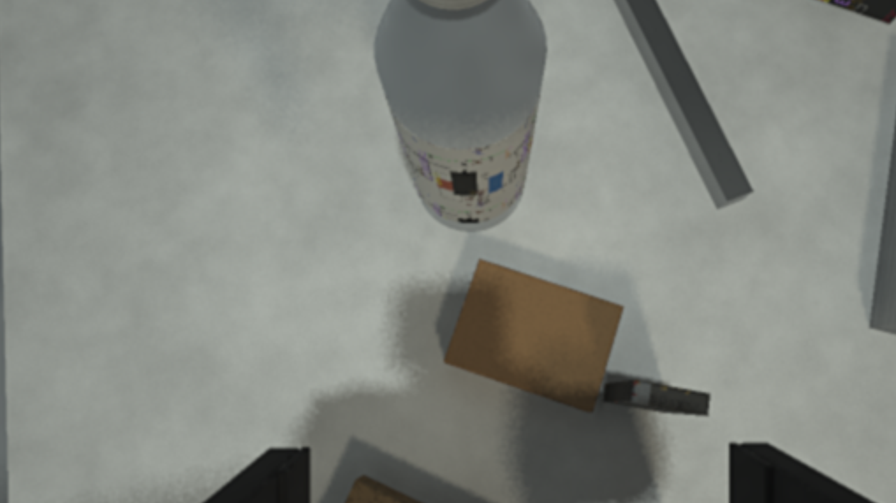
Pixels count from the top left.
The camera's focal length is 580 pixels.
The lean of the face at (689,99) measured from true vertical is 89 deg.
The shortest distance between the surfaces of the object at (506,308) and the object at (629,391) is 0.2 inches.
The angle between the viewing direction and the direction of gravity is 15 deg.
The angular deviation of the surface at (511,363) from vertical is 90 deg.
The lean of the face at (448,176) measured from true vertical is 0 deg.
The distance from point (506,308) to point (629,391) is 2.8 inches.
